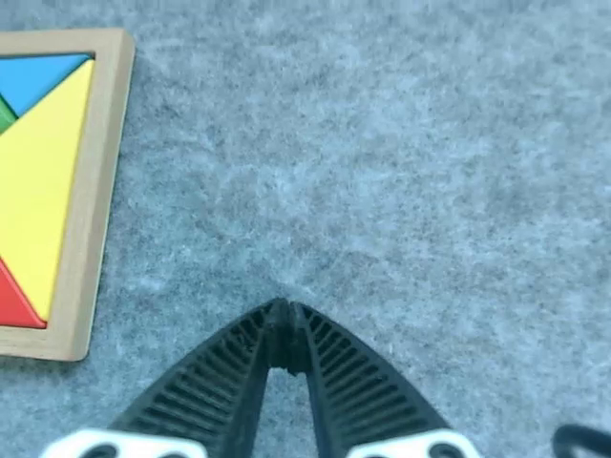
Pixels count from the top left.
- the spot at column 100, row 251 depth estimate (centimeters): 14.6
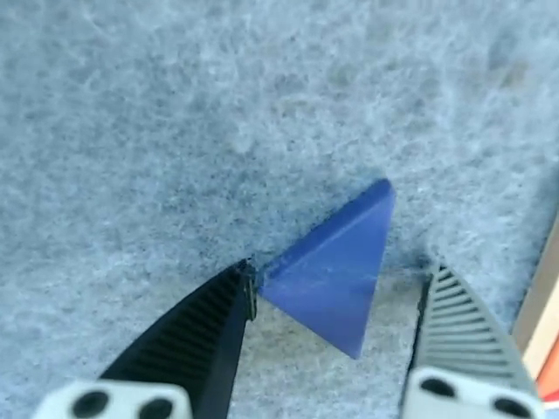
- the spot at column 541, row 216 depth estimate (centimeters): 10.5
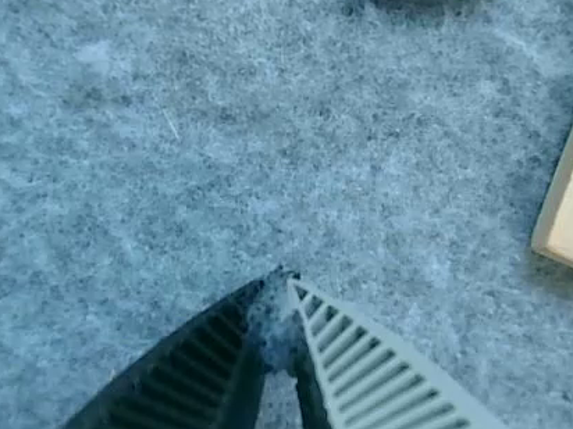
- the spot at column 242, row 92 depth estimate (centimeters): 13.3
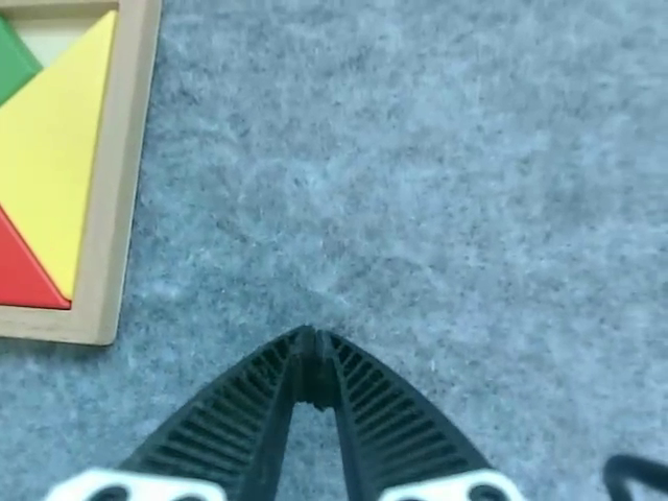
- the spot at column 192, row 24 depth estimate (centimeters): 15.8
